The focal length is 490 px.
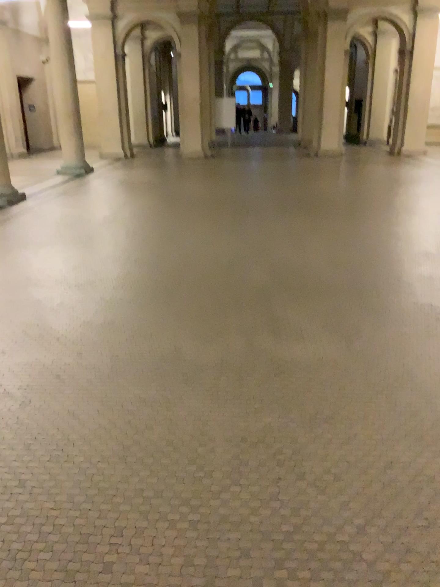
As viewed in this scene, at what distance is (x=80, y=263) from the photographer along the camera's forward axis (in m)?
4.84

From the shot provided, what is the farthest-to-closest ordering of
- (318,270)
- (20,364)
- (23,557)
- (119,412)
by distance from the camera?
(318,270) > (20,364) > (119,412) > (23,557)

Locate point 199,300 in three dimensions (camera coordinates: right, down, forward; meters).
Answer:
(-0.16, 0.11, 3.89)

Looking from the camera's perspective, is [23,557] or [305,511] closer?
[23,557]

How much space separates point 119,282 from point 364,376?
2386mm

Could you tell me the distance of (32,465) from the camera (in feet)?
6.99

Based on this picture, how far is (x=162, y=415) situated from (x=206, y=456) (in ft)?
1.27

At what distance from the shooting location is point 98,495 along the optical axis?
196 centimetres

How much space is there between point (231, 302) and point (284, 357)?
3.11 feet

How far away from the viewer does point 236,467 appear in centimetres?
210

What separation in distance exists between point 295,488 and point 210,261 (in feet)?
10.1

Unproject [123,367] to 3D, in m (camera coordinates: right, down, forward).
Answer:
(-0.57, 0.48, 2.92)

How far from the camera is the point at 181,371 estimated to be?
2.85 m

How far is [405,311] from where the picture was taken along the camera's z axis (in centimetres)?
360

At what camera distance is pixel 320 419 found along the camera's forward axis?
2404mm

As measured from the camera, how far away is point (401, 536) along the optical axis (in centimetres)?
175

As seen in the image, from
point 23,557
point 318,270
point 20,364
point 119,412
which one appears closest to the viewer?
point 23,557

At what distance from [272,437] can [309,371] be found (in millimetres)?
652

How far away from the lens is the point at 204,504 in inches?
75.0

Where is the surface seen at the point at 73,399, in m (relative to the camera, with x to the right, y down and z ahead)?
(-0.78, 0.60, 2.61)

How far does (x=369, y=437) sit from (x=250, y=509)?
0.71 metres

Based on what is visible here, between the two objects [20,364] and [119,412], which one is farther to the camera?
[20,364]
